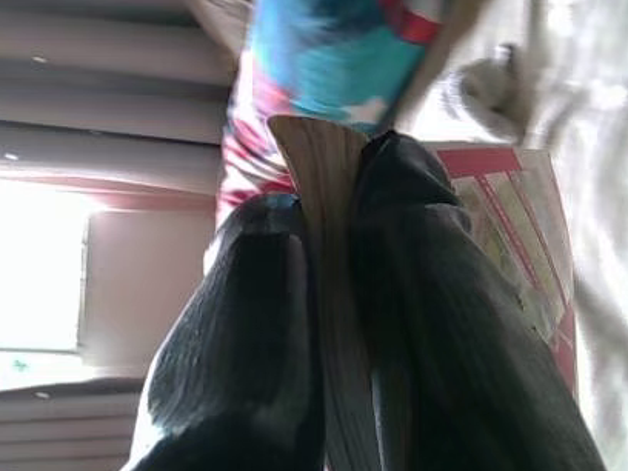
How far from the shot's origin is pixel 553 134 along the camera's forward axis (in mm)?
481

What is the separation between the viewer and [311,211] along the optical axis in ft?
0.31

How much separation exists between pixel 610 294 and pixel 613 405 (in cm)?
7.0

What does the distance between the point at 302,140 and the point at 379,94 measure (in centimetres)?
61.5

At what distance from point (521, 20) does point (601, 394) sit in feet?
1.05

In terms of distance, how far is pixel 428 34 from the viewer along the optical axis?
614 millimetres

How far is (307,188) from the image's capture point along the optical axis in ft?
0.32

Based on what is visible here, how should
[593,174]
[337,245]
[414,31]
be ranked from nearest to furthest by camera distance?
[337,245], [593,174], [414,31]

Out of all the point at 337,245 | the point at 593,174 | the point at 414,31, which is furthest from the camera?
the point at 414,31

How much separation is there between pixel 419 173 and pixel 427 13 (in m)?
0.55

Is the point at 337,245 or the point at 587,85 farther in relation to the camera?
the point at 587,85

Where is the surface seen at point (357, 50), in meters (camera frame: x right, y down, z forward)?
(0.046, -0.198, 0.642)

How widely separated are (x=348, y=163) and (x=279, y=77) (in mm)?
654

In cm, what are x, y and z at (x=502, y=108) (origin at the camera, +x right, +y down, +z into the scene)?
(16.7, -11.3, 53.9)

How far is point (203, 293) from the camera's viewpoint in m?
0.08

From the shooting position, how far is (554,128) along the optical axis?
18.89 inches

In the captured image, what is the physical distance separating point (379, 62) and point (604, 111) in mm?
281

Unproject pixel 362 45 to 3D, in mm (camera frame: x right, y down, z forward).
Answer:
(50, -200, 634)

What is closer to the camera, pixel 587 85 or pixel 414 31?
pixel 587 85

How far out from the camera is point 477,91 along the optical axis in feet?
1.81

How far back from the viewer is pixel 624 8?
398 mm

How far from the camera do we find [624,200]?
397 mm

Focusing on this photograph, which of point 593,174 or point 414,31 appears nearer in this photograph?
point 593,174
